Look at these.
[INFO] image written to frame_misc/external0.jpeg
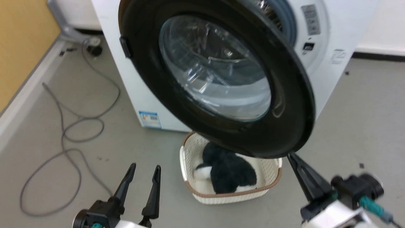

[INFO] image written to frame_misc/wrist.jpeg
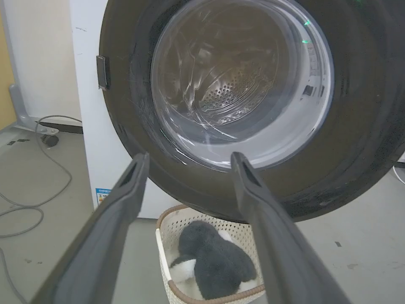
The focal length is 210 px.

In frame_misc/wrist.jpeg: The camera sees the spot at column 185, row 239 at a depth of 22 in.
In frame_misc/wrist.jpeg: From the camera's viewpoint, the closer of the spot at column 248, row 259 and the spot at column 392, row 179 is the spot at column 248, row 259.
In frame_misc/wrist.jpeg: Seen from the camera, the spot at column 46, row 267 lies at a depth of 20 in.
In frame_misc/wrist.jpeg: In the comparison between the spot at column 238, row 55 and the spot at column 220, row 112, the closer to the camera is the spot at column 238, row 55.
